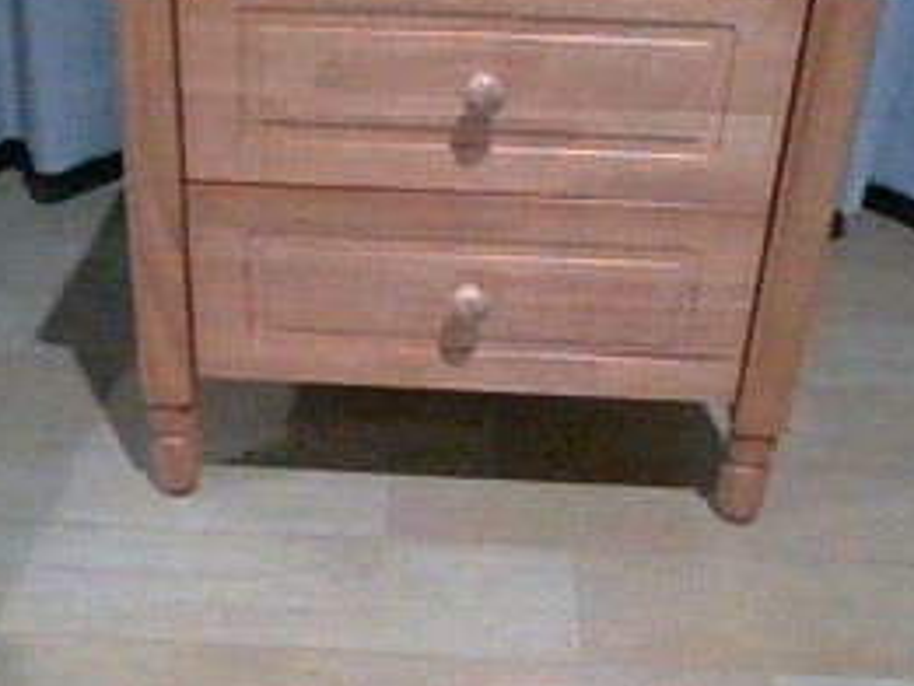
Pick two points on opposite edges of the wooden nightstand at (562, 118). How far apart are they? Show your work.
Actual size ≈ 42.2 cm
Opposite edges: (126, 103), (847, 129)
Size in the image = √((847 − 126)² + (129 − 103)²) = 721 px
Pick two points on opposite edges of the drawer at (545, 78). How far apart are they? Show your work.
Actual size ≈ 35.7 cm
Opposite edges: (179, 62), (791, 90)
Size in the image = √((791 − 179)² + (90 − 62)²) = 613 px
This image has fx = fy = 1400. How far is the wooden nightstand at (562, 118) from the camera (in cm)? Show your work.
Depth = focal length × actual size / size in the image = 1400 × 42.2 / 721 = 81.9 cm
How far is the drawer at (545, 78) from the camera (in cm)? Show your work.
Depth = focal length × actual size / size in the image = 1400 × 35.7 / 613 = 81.5 cm
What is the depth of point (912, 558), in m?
0.970
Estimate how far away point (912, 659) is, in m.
0.878
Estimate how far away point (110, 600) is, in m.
0.924
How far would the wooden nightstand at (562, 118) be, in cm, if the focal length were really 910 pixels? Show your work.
Depth = focal length × actual size / size in the image = 910 × 42.2 / 721 = 53.3 cm
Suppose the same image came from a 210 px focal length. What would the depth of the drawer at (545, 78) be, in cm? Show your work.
Depth = focal length × actual size / size in the image = 210 × 35.7 / 613 = 12.2 cm
